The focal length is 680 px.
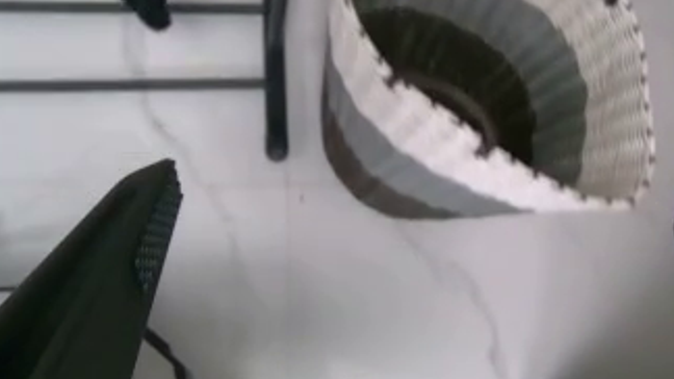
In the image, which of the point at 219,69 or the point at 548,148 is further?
the point at 219,69

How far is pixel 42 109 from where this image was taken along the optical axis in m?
1.21

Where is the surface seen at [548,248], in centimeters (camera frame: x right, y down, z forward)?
(40.9, 11.4, 128.3)

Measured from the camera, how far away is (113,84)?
1.23 m

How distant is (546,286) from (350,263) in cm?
38.0

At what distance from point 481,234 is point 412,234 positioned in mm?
135

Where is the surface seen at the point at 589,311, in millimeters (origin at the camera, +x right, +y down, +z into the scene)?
(486, 234, 1269)

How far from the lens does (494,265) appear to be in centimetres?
126.1

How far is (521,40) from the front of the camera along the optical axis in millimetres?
1100

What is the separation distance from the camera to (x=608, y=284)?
128.5 cm

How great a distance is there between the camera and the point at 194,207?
1215 millimetres

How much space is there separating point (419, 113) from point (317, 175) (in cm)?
45.9

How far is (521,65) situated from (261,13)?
0.50 m

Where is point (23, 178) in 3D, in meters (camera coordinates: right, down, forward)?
(-0.532, -0.020, 1.184)

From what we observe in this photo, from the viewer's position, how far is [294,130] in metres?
1.27

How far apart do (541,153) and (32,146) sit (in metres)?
0.87

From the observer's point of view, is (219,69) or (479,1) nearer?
(479,1)

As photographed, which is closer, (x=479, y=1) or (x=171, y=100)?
(x=479, y=1)

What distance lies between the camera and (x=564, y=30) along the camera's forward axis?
1.01 meters

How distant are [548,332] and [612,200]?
0.50 meters

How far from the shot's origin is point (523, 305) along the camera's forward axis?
4.112 feet
